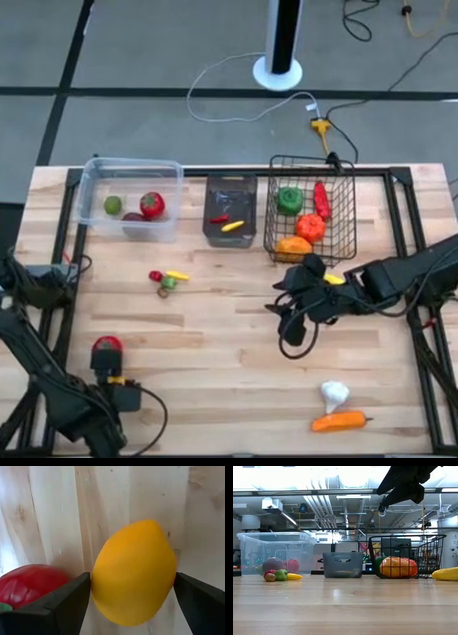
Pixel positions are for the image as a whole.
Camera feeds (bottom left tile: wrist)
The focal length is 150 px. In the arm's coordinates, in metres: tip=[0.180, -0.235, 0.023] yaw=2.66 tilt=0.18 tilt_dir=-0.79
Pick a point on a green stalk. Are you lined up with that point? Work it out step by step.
Green stalk: pixel (4, 606)
Spot straight below the gripper: (133, 578)
Offset right in the image ≈ -0.088 m
Offset up in the image ≈ -0.018 m
Image right, in the arm's axes = (cos(yaw), sin(yaw)) = (cos(2.66), sin(2.66)) = (-0.886, 0.463)
Image up, in the arm's axes = (-sin(yaw), cos(yaw)) = (-0.463, -0.886)
Move = offset right × image right + offset up × image up = -0.088 × (-0.886, 0.463) + (-0.018) × (-0.463, -0.886) = (0.086, -0.025) m
Target = tip + move = (0.180, -0.235) + (0.086, -0.025) = (0.266, -0.260) m
Distance to move = √(0.086² + (-0.025)²) = 0.090 m
Lined up (within 0.02 m)? 0.090 ≥ 0.02, so no
